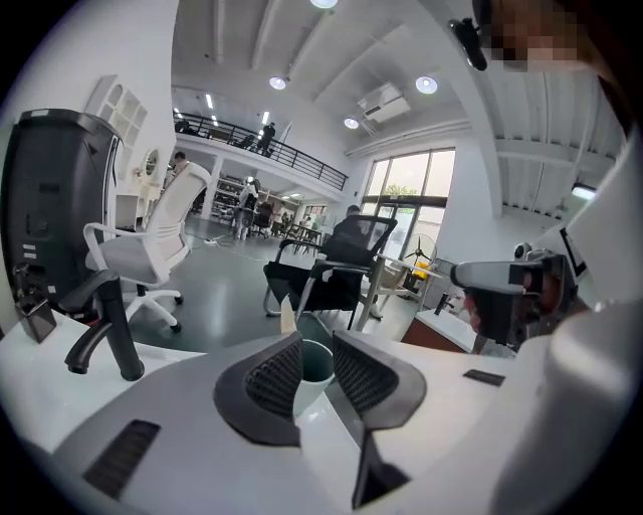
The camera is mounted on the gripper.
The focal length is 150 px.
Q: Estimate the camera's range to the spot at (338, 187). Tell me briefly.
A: It's about 6.12m away.
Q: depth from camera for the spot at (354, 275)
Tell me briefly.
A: It's 0.86m away.
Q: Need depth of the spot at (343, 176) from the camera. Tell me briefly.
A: Somewhere near 6.03m.
